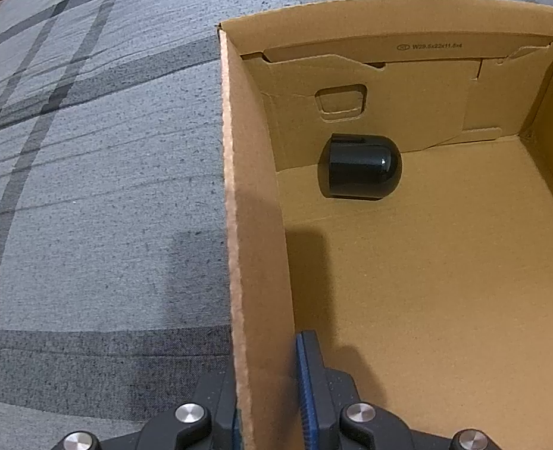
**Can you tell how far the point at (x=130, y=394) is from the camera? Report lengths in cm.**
18.0

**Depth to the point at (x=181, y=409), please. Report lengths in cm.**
7.7

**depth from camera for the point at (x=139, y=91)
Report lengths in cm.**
31.8

